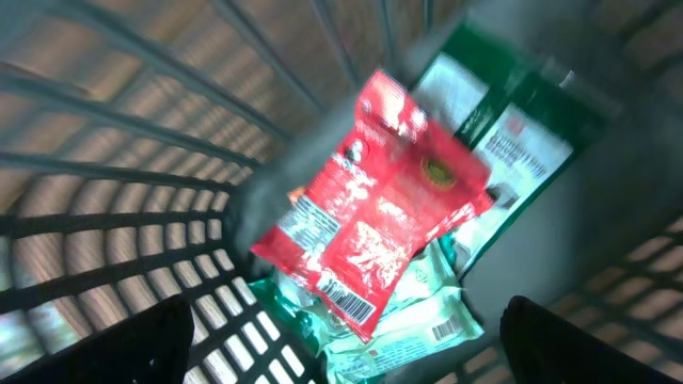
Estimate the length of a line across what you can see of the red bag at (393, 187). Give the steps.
Real size: about 15.6 cm
Endpoints: (310, 289), (441, 129)
Size in the image = sqrt((441 - 310)^2 + (289 - 129)^2) = 207 px
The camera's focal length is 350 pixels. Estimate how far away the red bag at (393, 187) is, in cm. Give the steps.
Distance from the camera = focal length * real size / size in the image = 350 * 15.6 / 207 = 26.4 cm
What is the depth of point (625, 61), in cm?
26.0
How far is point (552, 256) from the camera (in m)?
0.276
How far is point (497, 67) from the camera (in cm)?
28.6
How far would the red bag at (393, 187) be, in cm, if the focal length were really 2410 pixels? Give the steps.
Distance from the camera = focal length * real size / size in the image = 2410 * 15.6 / 207 = 181.6 cm
